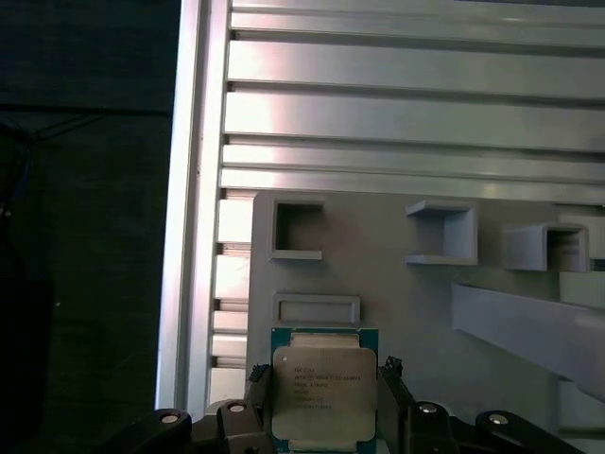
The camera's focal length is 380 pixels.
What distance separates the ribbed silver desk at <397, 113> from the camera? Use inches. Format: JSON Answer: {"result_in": 10.8}
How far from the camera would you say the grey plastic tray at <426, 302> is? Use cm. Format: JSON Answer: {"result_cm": 26.1}
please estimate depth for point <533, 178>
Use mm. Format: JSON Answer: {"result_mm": 273}
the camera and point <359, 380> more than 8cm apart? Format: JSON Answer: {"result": true}
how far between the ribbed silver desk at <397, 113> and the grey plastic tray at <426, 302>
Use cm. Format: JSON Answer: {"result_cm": 13.8}
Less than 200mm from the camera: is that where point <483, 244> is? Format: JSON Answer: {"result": false}
